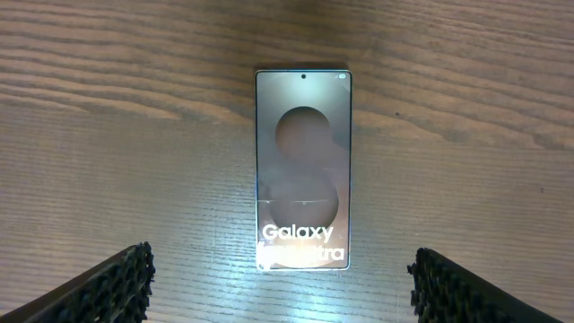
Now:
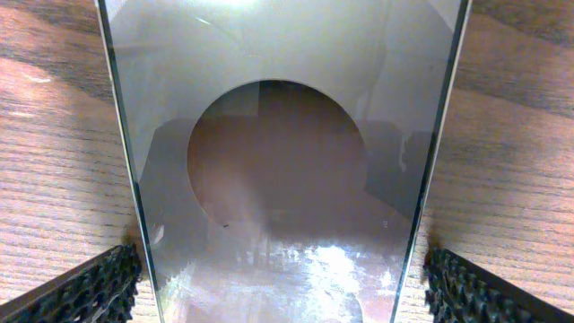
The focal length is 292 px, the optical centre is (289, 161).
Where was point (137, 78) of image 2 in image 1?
[260, 108]
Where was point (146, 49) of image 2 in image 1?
[264, 100]
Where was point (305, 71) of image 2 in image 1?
[310, 104]
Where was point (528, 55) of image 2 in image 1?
[376, 99]
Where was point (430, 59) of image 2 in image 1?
[345, 100]
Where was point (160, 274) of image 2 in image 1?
[257, 185]
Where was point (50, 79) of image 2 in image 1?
[229, 111]
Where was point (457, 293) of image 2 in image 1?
on the gripper
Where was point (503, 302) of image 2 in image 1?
on the gripper
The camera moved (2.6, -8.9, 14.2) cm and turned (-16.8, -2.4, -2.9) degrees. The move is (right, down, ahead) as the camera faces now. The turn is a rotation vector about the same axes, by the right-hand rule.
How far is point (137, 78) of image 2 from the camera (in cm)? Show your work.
Same point in image 1: (260, 108)
Lens distortion: small
With the camera's turn undone = (260, 108) rotated by (16.8, 2.4, 2.9) degrees = (275, 11)
Parallax in x = 275 − 137 = 138 px
Pixels from centre = 275 − 289 = -14 px
Depth = (focal length × move right − pixels from centre × move ahead) / parallax = (292 × 2.6 − (-14) × 14.2) / 138 = (759.2 − (-198.8)) / 138 = 958 / 138 = 6.9 cm
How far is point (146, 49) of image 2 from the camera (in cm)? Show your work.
Same point in image 1: (264, 100)
Lens distortion: small
With the camera's turn undone = (264, 100) rotated by (16.8, 2.4, 2.9) degrees = (280, 1)
Parallax in x = 280 − 146 = 134 px
Pixels from centre = 280 − 289 = -9 px
Depth = (focal length × move right − pixels from centre × move ahead) / parallax = (292 × 2.6 − (-9) × 14.2) / 134 = (759.2 − (-127.8)) / 134 = 887 / 134 = 6.6 cm
